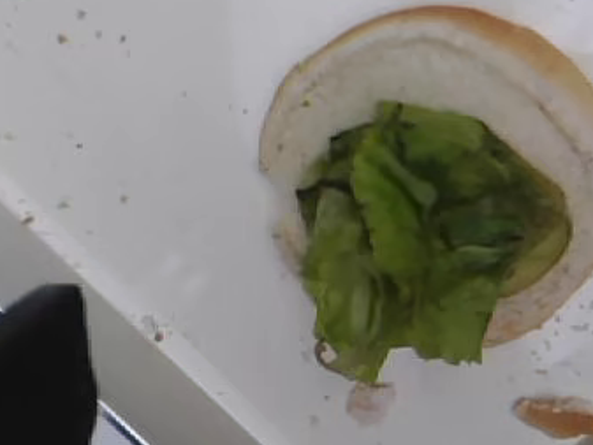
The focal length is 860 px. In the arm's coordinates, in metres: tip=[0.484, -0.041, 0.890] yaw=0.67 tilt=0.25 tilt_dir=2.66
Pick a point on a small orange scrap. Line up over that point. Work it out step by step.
Small orange scrap: at (556, 419)
Spot straight below the gripper: (418, 215)
Gap right in the image ≈ 0.036 m
Gap up in the image ≈ -0.067 m
Image right, in the arm's axes = (cos(yaw), sin(yaw)) = (cos(0.67), sin(0.67)) = (0.784, 0.621)
Image up, in the arm's axes = (-sin(yaw), cos(yaw)) = (-0.621, 0.784)
Move = gap right · image right + gap up · image up = 0.036 · (0.784, 0.621) + (-0.067) · (-0.621, 0.784) = (0.070, -0.030) m
Goal = tip + move = (0.484, -0.041) + (0.070, -0.030) = (0.554, -0.071) m
Distance to move = √(0.070² + (-0.030)²) = 0.076 m
Lined up before moving (within 0.02 m)? 0.076 ≥ 0.02, so no
